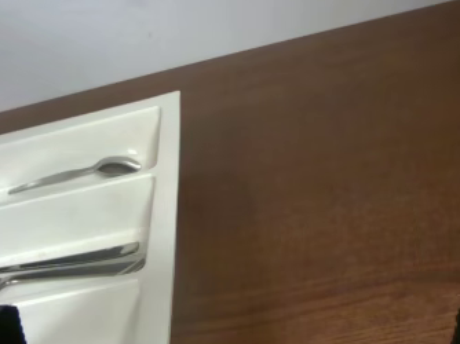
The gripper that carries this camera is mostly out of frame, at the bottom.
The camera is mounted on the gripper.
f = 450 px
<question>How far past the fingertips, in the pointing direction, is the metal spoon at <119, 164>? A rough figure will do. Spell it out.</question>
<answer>Thirty-two centimetres</answer>
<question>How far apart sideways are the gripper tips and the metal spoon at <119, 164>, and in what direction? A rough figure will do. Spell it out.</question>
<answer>Left by eleven centimetres</answer>
